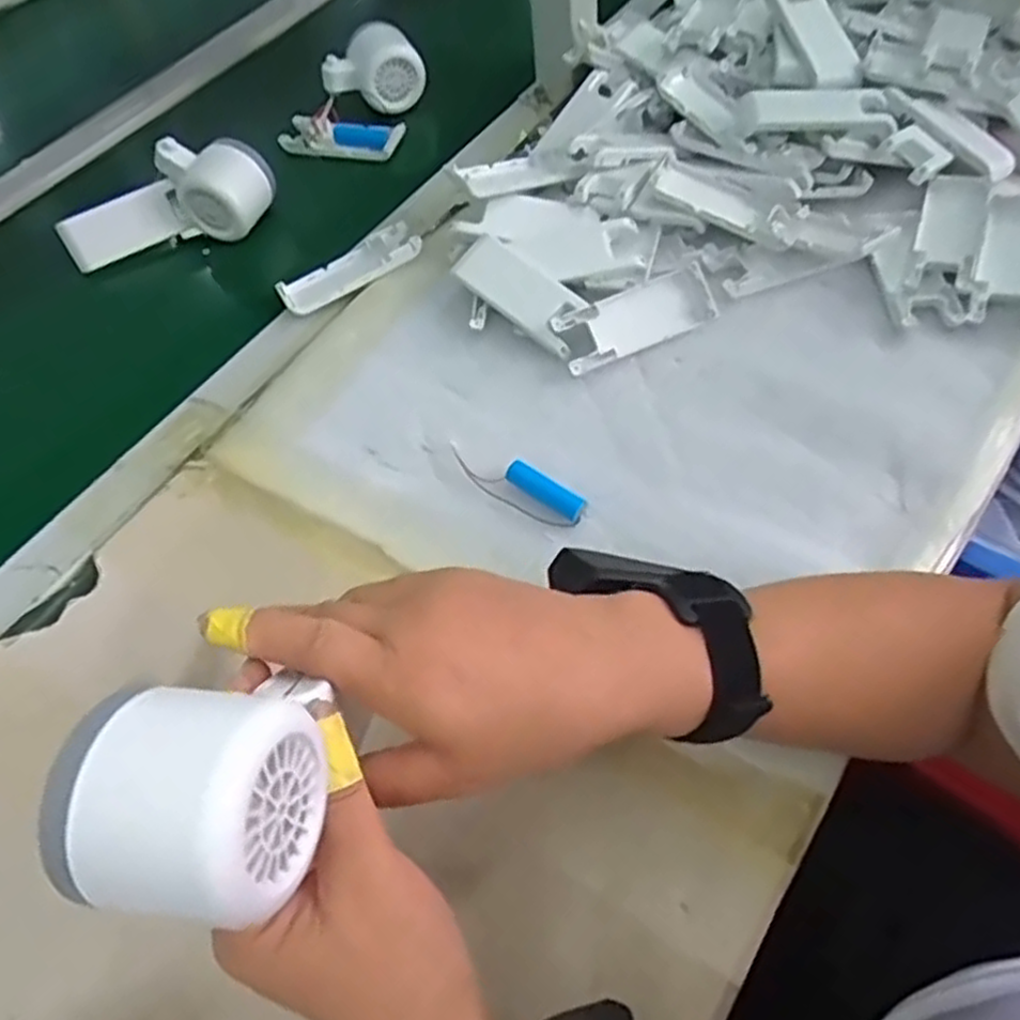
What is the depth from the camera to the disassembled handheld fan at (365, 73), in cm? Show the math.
Edges: (393, 24), (315, 157)
Actual span across the line of sight ~ 12.8 cm
Apparent span = sqrt((393 - 315)**2 + (157 - 24)**2) = 154 px
Focal length ~ 790 px
Depth = focal length * actual span / apparent span = 790 * 12.8 / 154 = 65.7 cm
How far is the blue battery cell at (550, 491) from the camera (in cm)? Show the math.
Edges: (507, 467), (582, 513)
Actual span across the line of sight ~ 5.1 cm
Apparent span = sqrt((582 - 507)**2 + (513 - 467)**2) = 88 px
Depth = focal length * actual span / apparent span = 790 * 5.1 / 88 = 45.8 cm
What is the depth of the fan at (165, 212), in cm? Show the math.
Edges: (55, 228), (275, 180)
Actual span across the line of sight ~ 17.0 cm
Apparent span = sqrt((275 - 55)**2 + (228 - 180)**2) = 225 px
Depth = focal length * actual span / apparent span = 790 * 17.0 / 225 = 59.7 cm
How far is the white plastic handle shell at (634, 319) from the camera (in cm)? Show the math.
Edges: (567, 364), (716, 305)
Actual span across the line of sight ~ 10.4 cm
Apparent span = sqrt((716 - 567)**2 + (364 - 305)**2) = 160 px
Depth = focal length * actual span / apparent span = 790 * 10.4 / 160 = 51.4 cm
